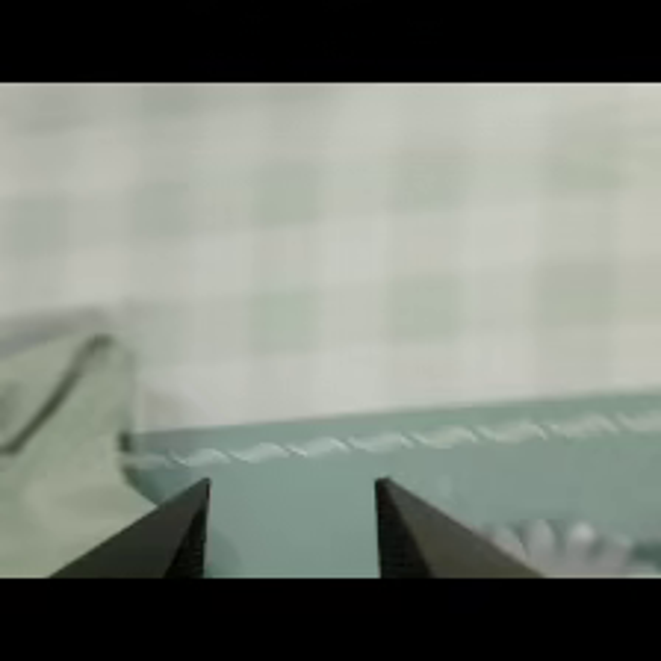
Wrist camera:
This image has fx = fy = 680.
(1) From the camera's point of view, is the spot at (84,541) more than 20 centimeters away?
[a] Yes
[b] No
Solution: a
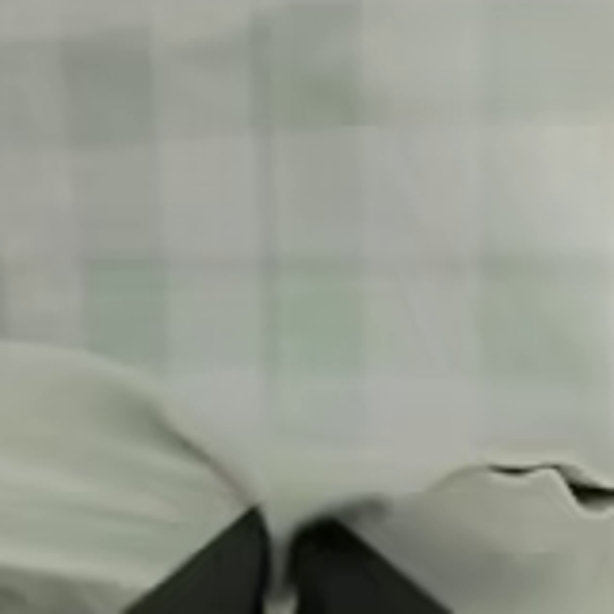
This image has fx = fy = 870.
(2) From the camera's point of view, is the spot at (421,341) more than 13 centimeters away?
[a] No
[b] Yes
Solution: b
